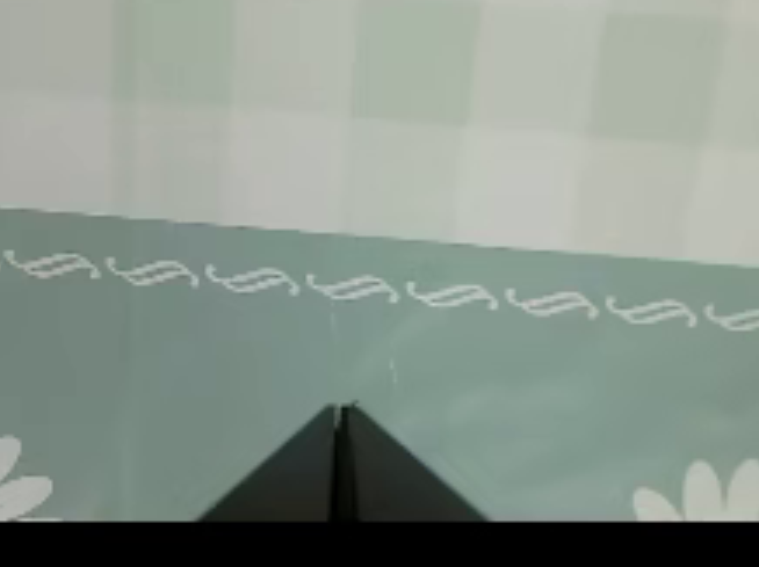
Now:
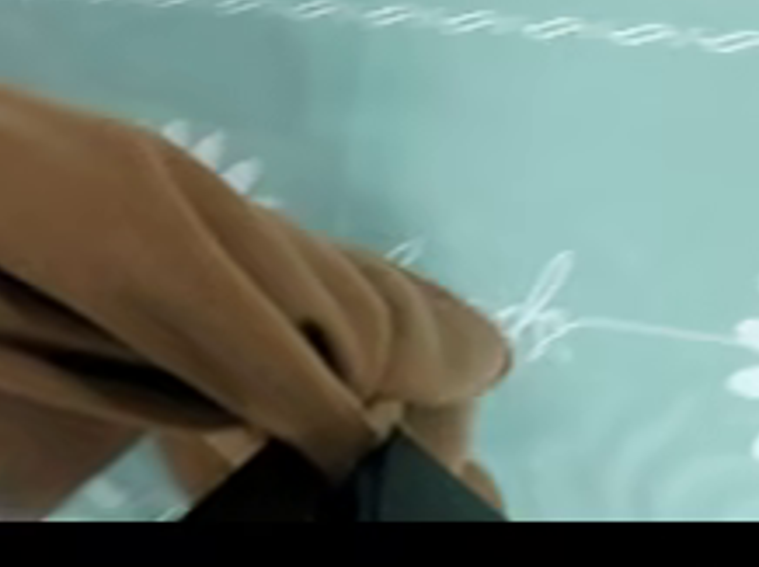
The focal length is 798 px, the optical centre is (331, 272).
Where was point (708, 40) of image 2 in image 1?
[561, 297]
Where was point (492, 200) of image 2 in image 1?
hidden
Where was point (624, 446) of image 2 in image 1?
out of view
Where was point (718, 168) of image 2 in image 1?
[575, 429]
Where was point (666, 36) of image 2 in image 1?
[518, 293]
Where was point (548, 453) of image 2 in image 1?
out of view
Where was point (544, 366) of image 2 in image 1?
out of view
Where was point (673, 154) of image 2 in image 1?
[529, 416]
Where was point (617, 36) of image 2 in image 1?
[467, 292]
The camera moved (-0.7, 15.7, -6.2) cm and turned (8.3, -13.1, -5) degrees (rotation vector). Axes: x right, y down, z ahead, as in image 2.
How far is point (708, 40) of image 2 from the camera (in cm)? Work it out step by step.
Same point in image 1: (561, 297)
Lens distortion: small
Corrected for the turn = (561, 297) rotated by (-8.3, 13.1, 5) degrees = (774, 454)
Parallax in y = 454 − 40 = 414 px
Pixels from centre = 454 − 272 = 182 px
Depth = (focal length × move down − pixels from centre × move ahead) / parallax = (798 × 15.7 − 182 × (-6.2)) / 414 = (12528.6 − (-1128.4)) / 414 = 13657 / 414 = 33.0 cm
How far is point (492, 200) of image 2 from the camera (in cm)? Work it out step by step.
Same point in image 1: hidden, so can't triangulate
Estimated depth ≈ 35.3 cm
